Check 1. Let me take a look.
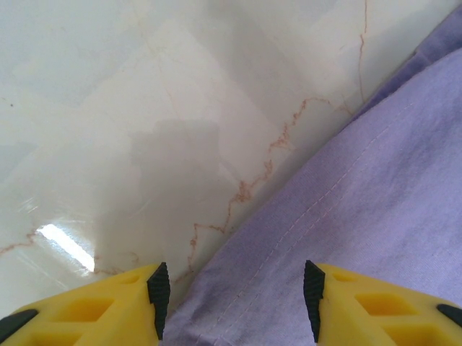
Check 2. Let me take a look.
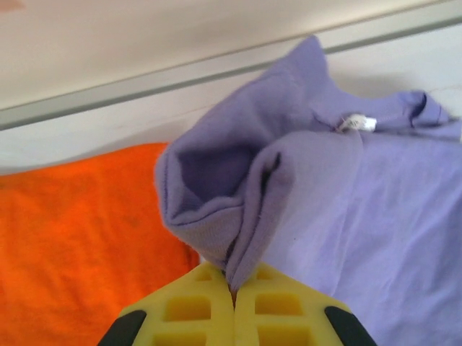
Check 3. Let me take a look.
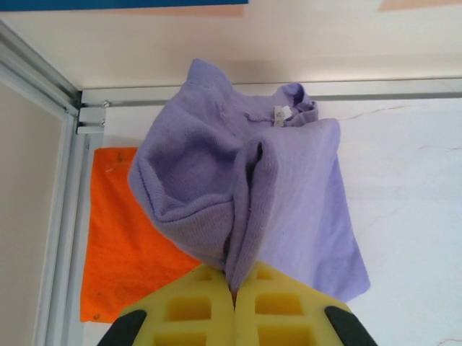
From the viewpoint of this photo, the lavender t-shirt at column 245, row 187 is 7.7 centimeters away.
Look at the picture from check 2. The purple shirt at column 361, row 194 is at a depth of 23.3 centimeters.
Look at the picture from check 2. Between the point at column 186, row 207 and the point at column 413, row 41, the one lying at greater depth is the point at column 413, row 41.
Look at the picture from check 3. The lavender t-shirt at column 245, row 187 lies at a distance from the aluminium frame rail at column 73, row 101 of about 42.1 centimeters.
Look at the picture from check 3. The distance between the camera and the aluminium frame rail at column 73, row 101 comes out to 41.0 centimeters.
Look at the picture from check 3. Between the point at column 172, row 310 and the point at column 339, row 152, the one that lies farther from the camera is the point at column 339, row 152.
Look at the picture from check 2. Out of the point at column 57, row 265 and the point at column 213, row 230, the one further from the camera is the point at column 57, row 265.
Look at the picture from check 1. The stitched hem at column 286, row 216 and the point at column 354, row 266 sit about 3.6 centimeters from each other.
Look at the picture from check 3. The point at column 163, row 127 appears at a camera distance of 9.8 centimeters.
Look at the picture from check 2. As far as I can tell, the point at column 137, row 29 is 26.8 centimeters from the camera.
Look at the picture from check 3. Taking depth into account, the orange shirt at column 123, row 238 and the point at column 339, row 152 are 28.5 centimeters apart.
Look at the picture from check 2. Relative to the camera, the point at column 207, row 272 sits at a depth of 8.2 centimeters.
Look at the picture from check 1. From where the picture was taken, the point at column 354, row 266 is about 11.0 centimeters away.
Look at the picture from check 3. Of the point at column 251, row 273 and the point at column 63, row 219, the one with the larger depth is the point at column 63, row 219.
